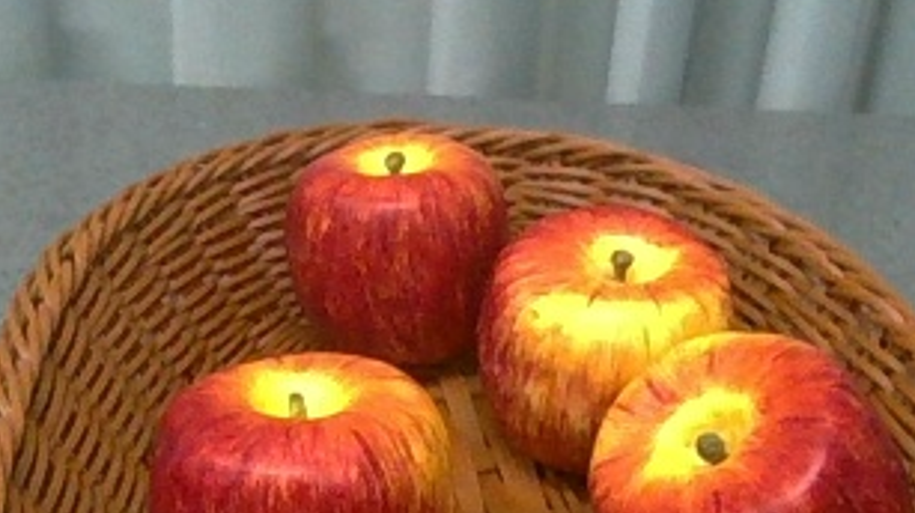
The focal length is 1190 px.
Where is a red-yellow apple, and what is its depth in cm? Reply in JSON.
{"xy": [603, 284], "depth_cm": 31.2}
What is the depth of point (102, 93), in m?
0.643
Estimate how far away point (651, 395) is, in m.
0.274
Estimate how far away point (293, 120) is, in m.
0.619
